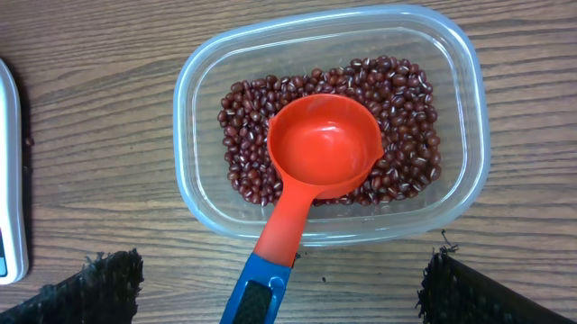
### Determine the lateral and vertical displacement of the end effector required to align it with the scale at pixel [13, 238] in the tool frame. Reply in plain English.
To center the scale at pixel [13, 238] on the tool axis, the gripper moves 226 mm left and 86 mm down.

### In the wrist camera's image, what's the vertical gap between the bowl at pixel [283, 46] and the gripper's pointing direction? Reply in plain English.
Nudge it 62 mm up.

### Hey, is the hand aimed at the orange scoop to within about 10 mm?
no

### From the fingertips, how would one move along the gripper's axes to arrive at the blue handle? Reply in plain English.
9 mm left, 31 mm down and 28 mm forward from the fingertips.

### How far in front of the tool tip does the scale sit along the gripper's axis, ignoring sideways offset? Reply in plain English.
Roughly 118 mm.

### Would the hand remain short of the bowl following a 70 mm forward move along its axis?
yes

